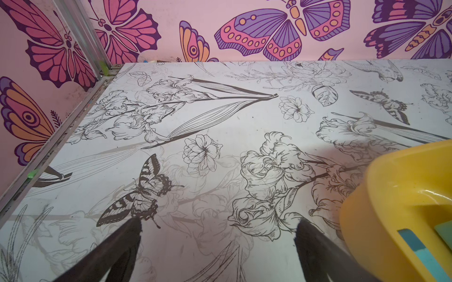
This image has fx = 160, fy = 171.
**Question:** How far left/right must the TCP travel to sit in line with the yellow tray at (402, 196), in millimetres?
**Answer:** right by 197 mm

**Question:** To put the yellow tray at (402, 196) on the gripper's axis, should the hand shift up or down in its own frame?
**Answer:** down

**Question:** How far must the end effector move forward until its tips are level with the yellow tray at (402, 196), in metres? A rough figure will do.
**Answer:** about 0.06 m

